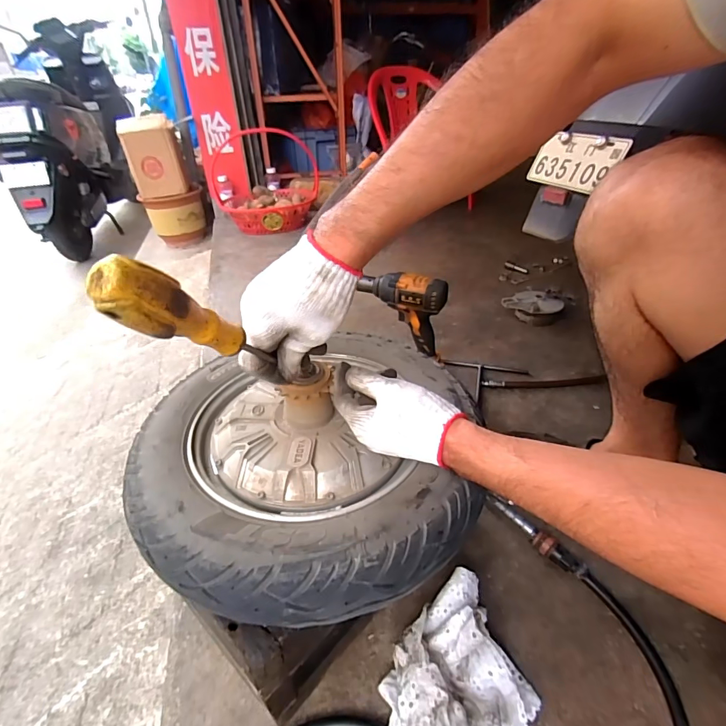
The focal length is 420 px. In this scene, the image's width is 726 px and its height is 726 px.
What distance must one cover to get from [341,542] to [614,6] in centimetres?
41.5

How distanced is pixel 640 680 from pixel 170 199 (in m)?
2.31

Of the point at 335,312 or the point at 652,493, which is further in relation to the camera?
the point at 335,312

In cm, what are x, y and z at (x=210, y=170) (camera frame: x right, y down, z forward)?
(-73.7, -93.1, 203.4)

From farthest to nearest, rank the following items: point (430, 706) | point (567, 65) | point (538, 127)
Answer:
point (430, 706) → point (538, 127) → point (567, 65)

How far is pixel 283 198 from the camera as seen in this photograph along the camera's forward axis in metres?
1.94

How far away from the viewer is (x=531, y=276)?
4.603 ft

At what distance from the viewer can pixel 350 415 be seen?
0.41m

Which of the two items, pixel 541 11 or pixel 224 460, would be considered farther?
pixel 224 460

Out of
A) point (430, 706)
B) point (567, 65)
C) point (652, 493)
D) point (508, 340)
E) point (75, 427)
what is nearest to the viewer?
point (652, 493)

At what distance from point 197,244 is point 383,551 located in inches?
83.84

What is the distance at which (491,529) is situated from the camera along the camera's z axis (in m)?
0.62

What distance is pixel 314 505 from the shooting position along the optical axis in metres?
0.41

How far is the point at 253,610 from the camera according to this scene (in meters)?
0.34

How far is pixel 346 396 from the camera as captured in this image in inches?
16.69

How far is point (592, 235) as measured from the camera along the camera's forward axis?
1.225 ft

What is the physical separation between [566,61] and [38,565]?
2.919 ft

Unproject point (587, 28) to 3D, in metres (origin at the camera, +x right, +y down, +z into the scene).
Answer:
(0.142, -0.212, 0.269)

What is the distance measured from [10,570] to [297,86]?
2.44 meters

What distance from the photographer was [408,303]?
0.77m

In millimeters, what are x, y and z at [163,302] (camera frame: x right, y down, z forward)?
(-107, -32, 224)

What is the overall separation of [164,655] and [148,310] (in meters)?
0.49

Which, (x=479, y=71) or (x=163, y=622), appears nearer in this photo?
(x=479, y=71)
